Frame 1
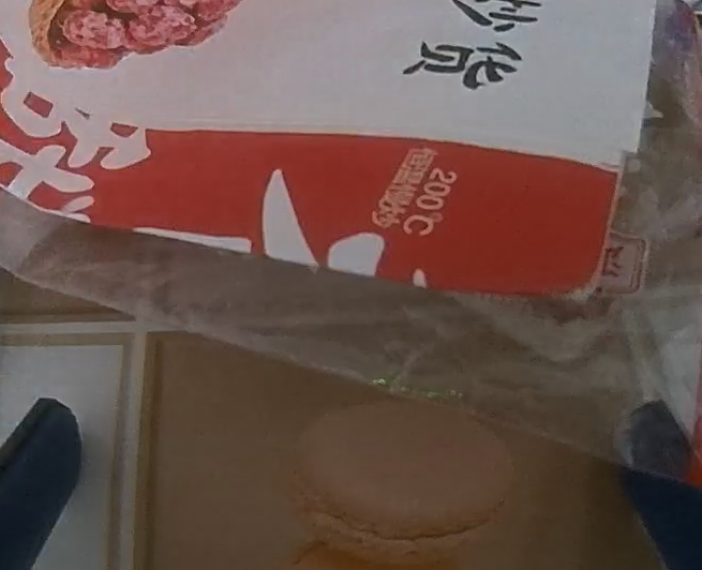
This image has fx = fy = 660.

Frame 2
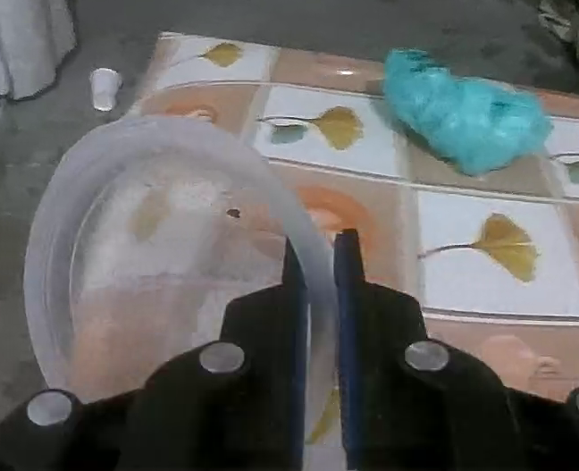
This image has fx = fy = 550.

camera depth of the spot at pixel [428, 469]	2.7in
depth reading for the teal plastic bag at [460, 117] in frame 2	12.4in
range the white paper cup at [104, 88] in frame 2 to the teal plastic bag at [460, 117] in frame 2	37.4in
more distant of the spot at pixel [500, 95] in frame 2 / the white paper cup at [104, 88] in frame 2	The white paper cup at [104, 88] in frame 2
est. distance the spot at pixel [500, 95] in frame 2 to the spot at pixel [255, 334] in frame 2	10.7in
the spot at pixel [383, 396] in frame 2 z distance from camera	3.1in
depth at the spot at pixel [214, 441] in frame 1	4.7in
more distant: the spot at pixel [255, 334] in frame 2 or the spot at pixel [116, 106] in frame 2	The spot at pixel [116, 106] in frame 2
